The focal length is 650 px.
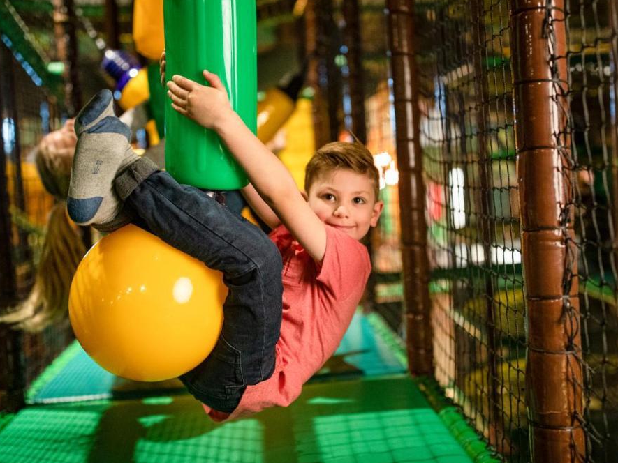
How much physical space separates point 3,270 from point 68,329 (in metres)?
1.62

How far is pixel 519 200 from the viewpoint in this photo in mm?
1146

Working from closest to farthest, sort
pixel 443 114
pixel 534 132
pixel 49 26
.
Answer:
pixel 534 132
pixel 443 114
pixel 49 26

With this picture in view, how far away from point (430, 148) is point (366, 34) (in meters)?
2.82

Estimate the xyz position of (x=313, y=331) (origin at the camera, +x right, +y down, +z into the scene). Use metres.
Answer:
(0.01, 0.22, 1.42)

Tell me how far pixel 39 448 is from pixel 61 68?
2688 mm

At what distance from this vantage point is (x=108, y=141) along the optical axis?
1115mm

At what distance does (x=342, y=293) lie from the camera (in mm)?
1397

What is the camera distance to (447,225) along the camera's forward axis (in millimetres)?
2107

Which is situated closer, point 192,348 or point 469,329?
point 192,348

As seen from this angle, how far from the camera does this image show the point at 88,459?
1816 millimetres

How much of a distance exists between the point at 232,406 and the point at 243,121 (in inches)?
23.4

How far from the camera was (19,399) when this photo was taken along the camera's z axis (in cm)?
231

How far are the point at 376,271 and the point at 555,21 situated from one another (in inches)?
102

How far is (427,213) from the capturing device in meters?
2.47

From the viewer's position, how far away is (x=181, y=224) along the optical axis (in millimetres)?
1129

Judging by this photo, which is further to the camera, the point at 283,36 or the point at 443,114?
the point at 283,36

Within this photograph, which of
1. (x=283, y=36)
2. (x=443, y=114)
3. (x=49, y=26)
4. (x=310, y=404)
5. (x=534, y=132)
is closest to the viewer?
(x=534, y=132)

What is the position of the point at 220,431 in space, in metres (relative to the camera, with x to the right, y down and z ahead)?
(-0.26, 0.60, 1.97)

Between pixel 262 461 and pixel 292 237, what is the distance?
626 millimetres

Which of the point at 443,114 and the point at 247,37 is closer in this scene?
the point at 247,37

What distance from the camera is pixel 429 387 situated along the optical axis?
2.17m

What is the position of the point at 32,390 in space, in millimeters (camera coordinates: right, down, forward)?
(-1039, 598, 2495)
